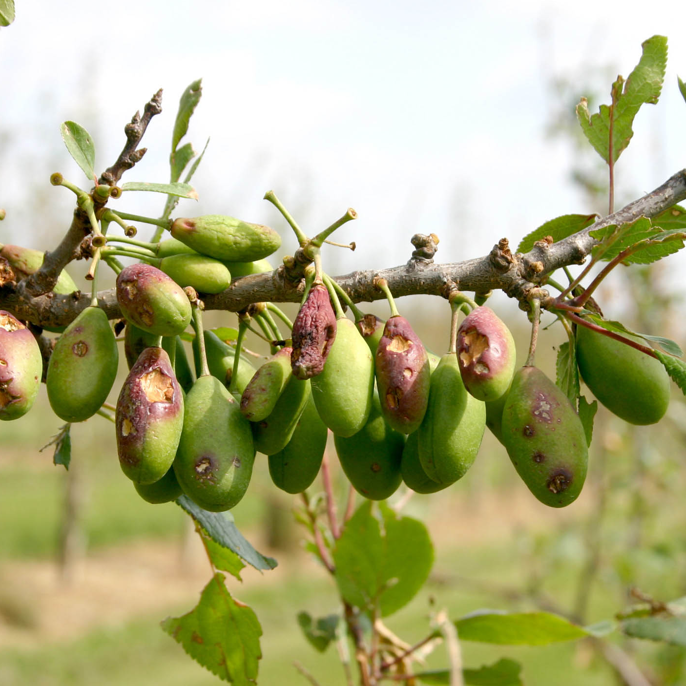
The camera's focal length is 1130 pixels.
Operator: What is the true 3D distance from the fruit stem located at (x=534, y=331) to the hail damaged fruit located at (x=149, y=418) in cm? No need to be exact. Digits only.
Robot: 8
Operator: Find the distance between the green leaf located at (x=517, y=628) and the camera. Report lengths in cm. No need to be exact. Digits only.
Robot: 32
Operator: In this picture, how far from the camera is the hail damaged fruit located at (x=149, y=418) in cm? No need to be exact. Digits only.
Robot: 24
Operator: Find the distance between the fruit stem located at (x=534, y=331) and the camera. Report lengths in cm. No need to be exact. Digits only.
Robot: 24
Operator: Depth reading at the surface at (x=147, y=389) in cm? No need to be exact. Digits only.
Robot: 24
